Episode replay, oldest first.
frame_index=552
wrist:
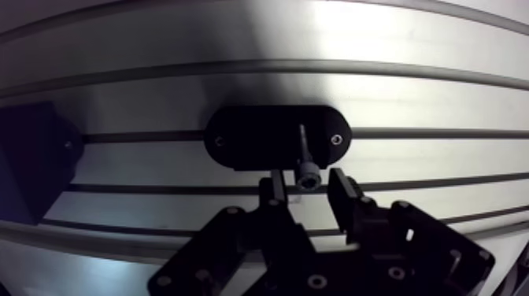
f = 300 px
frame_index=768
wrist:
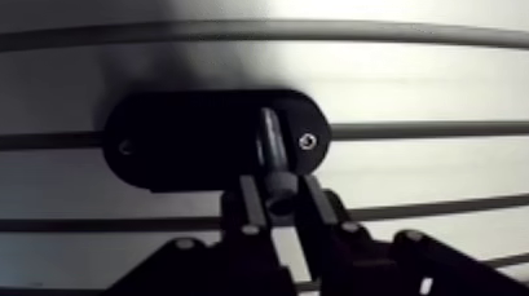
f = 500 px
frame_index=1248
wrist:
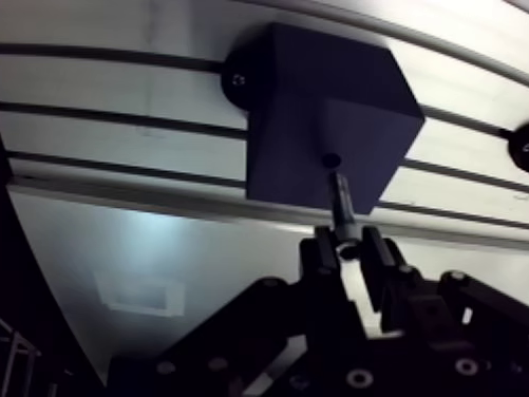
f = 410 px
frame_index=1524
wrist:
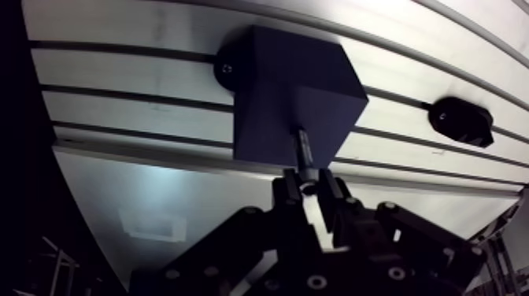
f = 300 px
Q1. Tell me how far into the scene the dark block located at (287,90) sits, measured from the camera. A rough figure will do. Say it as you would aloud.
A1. Seven inches

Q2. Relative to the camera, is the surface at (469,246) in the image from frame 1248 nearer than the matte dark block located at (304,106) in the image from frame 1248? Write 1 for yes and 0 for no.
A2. 0

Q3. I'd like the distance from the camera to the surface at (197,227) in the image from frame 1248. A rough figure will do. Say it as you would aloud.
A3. Thirteen inches

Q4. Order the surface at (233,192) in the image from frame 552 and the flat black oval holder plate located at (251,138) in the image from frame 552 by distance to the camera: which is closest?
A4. The flat black oval holder plate located at (251,138) in the image from frame 552

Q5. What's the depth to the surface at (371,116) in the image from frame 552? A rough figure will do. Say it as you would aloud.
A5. Eight inches

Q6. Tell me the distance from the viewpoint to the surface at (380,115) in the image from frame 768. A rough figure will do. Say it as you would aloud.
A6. Nine inches

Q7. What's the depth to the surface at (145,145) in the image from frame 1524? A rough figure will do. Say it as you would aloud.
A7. Twelve inches

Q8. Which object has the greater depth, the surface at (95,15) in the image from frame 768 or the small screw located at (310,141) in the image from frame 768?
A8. The small screw located at (310,141) in the image from frame 768

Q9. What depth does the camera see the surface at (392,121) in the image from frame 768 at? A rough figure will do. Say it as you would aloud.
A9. Ten inches

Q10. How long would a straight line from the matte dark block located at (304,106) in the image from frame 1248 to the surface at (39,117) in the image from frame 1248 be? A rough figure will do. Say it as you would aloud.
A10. Eight inches

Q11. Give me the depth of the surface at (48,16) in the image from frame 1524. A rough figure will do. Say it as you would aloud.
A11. Seven inches

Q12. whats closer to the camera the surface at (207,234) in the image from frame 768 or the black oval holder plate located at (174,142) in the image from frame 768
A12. The black oval holder plate located at (174,142) in the image from frame 768

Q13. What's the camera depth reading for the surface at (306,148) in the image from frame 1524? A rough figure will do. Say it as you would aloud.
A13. Seven inches

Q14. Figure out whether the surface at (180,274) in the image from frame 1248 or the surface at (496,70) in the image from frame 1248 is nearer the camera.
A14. The surface at (496,70) in the image from frame 1248

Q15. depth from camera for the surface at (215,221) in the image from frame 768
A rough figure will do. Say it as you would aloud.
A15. Ten inches

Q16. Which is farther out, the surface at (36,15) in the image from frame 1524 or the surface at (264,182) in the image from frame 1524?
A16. The surface at (264,182) in the image from frame 1524

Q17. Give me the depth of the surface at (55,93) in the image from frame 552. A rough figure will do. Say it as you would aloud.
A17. Eight inches

